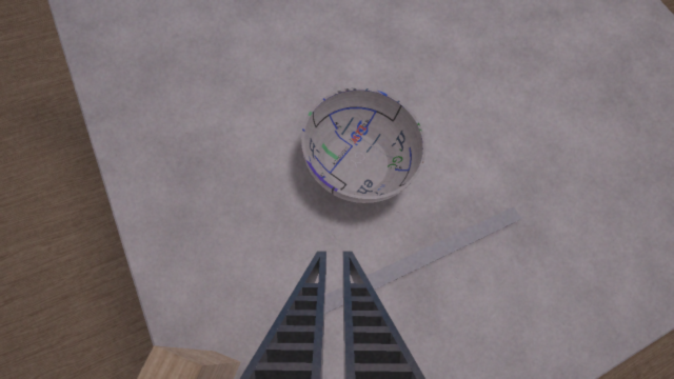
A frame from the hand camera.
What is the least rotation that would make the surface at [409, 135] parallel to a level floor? 70°
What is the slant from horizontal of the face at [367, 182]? 1°
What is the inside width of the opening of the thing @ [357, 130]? 11.8 cm
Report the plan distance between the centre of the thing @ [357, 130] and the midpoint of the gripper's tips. 16.4 cm
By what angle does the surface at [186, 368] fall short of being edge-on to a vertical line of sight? 90°
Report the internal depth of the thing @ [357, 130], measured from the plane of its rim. 4.8 cm
